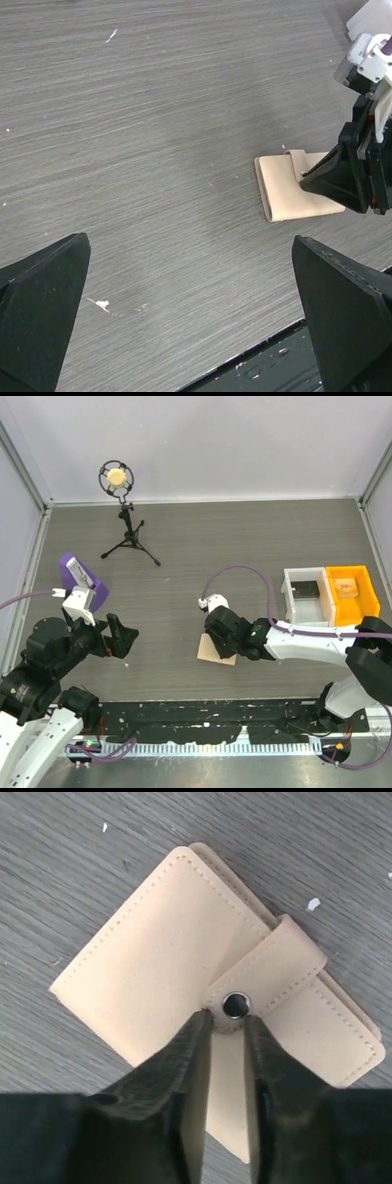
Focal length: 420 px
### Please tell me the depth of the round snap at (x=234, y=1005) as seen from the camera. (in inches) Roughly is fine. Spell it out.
six inches

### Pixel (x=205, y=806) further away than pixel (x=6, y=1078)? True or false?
false

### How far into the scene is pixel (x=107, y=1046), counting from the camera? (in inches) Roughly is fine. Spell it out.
seven inches

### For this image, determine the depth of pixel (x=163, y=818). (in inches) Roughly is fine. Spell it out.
six inches

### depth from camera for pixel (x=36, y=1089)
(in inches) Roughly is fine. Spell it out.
seven inches

